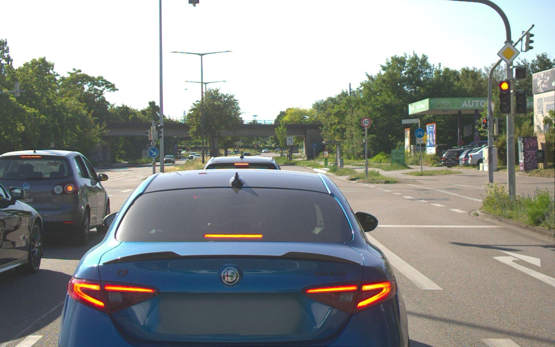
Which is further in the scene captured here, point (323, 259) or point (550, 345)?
point (550, 345)

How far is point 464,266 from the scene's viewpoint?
13873 millimetres

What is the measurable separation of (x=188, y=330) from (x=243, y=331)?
0.83ft

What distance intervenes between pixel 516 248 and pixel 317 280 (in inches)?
500

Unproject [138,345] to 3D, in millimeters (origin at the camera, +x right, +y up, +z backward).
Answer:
(-639, -811, -4609)

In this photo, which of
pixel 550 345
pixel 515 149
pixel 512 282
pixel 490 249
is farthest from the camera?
pixel 515 149

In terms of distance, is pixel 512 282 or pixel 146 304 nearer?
pixel 146 304

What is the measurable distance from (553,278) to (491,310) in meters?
2.97

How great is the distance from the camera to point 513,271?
1335 cm

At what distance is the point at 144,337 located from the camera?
4.59 m

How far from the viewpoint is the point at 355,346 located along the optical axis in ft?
15.0

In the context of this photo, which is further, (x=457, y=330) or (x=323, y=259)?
(x=457, y=330)

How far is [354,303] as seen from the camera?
4.58 meters

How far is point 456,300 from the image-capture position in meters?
10.5

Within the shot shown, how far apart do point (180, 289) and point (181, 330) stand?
0.19 meters

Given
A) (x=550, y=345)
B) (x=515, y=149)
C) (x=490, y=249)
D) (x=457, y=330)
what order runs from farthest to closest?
(x=515, y=149), (x=490, y=249), (x=457, y=330), (x=550, y=345)

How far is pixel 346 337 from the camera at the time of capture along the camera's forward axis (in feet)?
15.2

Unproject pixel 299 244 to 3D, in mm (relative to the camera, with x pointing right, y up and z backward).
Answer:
(117, -356, -4781)

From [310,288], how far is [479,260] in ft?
34.6

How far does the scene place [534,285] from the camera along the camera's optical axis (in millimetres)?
11806

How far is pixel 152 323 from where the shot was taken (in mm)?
4611

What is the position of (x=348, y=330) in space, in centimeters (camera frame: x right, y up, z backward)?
(34, -75, -462)

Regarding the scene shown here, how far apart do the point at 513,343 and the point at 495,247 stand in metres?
8.68
